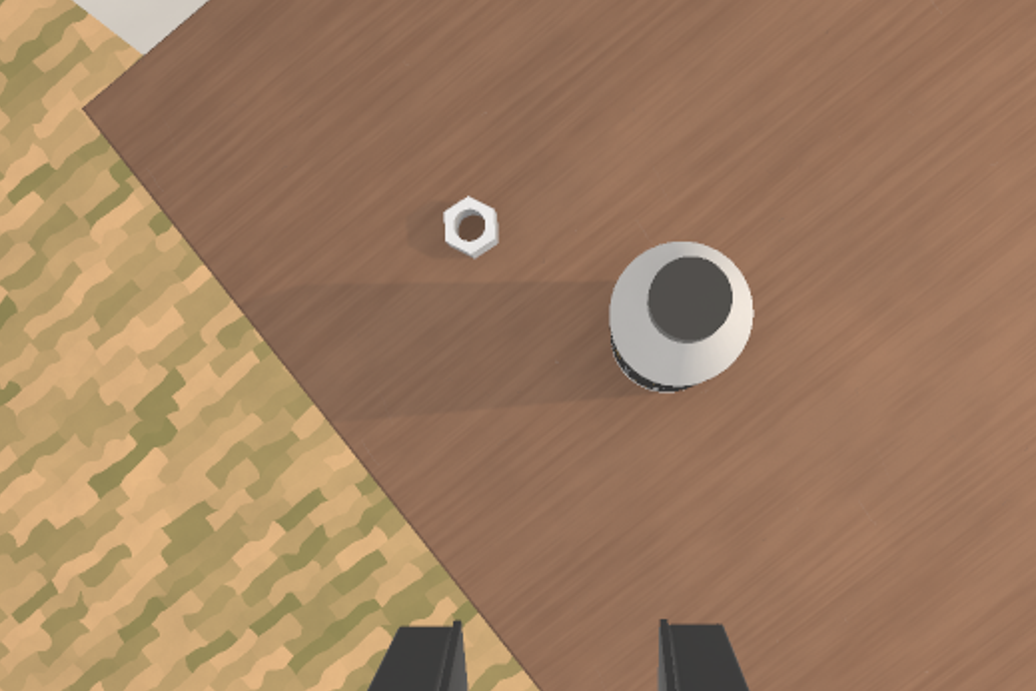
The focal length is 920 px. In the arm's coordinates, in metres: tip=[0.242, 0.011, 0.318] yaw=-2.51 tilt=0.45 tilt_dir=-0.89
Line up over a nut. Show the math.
Nut: at (472, 210)
Going straight down, the gripper lands at: (603, 470)
Offset right in the picture ≈ -0.066 m
Offset up in the picture ≈ 0.135 m
Picture right, in the arm's axes = (cos(yaw), sin(yaw)) = (cos(-2.51), sin(-2.51)) = (-0.807, -0.590)
Picture up, in the arm's axes = (-sin(yaw), cos(yaw)) = (0.590, -0.807)
Move = offset right × picture right + offset up × picture up = -0.066 × (-0.807, -0.590) + 0.135 × (0.590, -0.807) = (0.133, -0.070) m
Target = tip + move = (0.242, 0.011) + (0.133, -0.070) = (0.375, -0.059) m
Length of the move = √(0.133² + (-0.070)²) = 0.150 m
Lined up to begin with (within 0.02 m)? 0.150 ≥ 0.02, so no
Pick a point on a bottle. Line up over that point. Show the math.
Bottle: at (679, 314)
Going straight down, the gripper lands at: (603, 470)
Offset right in the picture ≈ 0.030 m
Offset up in the picture ≈ 0.065 m
Picture right, in the arm's axes = (cos(yaw), sin(yaw)) = (cos(-2.51), sin(-2.51)) = (-0.807, -0.590)
Picture up, in the arm's axes = (-sin(yaw), cos(yaw)) = (0.590, -0.807)
Move = offset right × picture right + offset up × picture up = 0.030 × (-0.807, -0.590) + 0.065 × (0.590, -0.807) = (0.014, -0.070) m
Target = tip + move = (0.242, 0.011) + (0.014, -0.070) = (0.256, -0.059) m
Length of the move = √(0.014² + (-0.070)²) = 0.071 m
Lined up to begin with (within 0.02 m)? 0.071 ≥ 0.02, so no
